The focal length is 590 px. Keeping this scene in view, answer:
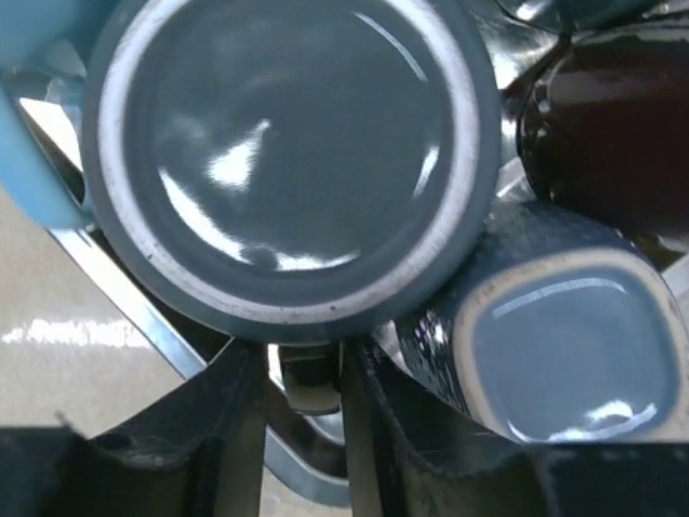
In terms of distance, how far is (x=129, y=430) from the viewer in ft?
0.25

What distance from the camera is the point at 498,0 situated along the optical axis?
184mm

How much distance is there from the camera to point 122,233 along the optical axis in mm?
111

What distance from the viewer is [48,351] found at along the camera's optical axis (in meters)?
0.21

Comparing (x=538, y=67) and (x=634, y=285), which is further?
(x=538, y=67)

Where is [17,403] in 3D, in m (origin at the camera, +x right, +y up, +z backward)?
(-0.124, -0.055, -0.212)

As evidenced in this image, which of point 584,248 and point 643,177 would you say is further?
point 643,177

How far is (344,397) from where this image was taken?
0.14 m

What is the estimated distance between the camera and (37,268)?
7.96 inches

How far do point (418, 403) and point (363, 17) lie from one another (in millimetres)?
70

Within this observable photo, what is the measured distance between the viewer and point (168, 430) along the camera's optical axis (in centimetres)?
7.7

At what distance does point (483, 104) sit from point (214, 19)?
5.3cm

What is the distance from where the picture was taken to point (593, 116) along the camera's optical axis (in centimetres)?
15.8

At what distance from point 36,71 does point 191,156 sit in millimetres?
41

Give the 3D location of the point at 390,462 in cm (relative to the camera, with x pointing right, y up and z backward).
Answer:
(0.5, -2.1, -6.0)

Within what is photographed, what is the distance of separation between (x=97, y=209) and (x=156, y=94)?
0.03 meters

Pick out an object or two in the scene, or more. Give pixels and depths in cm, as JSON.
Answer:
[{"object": "upside-down dark grey mug", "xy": [291, 144], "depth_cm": 11.0}]

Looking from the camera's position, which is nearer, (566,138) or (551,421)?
(551,421)
